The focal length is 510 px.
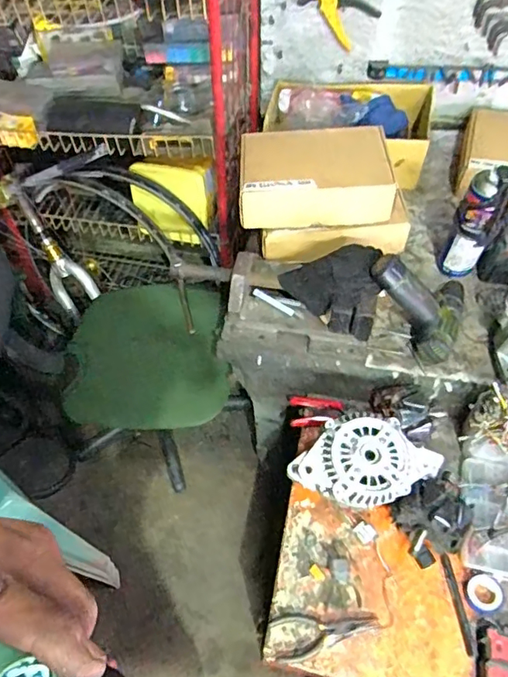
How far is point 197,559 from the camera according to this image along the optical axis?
1315 mm

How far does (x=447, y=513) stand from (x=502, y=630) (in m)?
0.176

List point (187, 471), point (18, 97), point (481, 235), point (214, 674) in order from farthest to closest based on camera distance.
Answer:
point (187, 471) > point (18, 97) > point (214, 674) > point (481, 235)

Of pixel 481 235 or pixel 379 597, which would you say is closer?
pixel 379 597

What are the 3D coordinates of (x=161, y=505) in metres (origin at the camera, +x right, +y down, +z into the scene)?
(-0.253, 0.457, 1.352)

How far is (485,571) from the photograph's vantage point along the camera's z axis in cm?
77.3

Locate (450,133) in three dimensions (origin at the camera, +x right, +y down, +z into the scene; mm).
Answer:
(456, -476, 1291)

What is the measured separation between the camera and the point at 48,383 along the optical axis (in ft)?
4.403

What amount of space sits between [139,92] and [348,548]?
110.1cm

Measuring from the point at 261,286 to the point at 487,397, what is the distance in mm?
415

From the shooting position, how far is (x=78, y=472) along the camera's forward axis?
1422 millimetres

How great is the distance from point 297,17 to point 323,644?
1199 mm

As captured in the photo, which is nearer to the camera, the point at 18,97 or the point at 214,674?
the point at 214,674

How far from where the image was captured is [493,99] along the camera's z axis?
3.966ft

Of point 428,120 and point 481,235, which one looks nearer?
point 481,235

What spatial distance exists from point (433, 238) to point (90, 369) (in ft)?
2.782

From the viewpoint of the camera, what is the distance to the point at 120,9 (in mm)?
957

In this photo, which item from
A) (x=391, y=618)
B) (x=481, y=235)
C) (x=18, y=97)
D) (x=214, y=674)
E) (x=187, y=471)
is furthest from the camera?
(x=187, y=471)

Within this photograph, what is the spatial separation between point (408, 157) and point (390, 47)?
0.820ft

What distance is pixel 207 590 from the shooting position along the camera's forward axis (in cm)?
124.3

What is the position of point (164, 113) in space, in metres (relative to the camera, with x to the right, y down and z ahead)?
(-0.192, -0.471, 1.103)

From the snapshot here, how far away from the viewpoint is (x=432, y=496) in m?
0.760

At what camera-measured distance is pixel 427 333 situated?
2.915 ft
